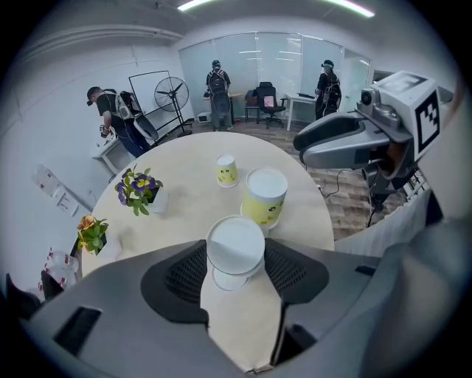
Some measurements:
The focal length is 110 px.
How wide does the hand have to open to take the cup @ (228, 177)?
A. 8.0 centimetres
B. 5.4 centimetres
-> B.
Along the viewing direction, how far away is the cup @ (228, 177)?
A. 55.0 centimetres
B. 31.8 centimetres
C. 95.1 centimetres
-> B.
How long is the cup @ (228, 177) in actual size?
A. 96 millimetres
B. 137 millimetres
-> A.
